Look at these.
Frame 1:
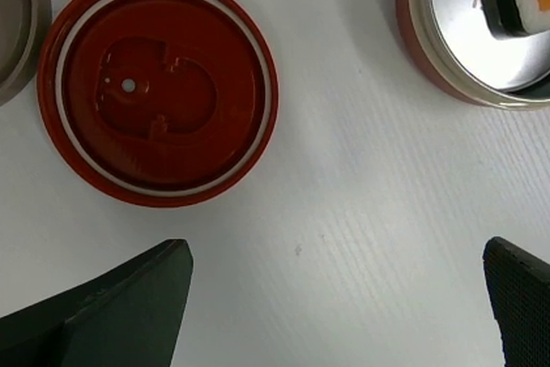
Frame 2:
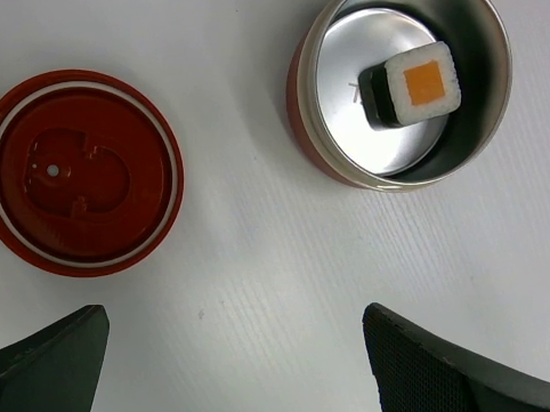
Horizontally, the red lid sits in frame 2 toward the left.
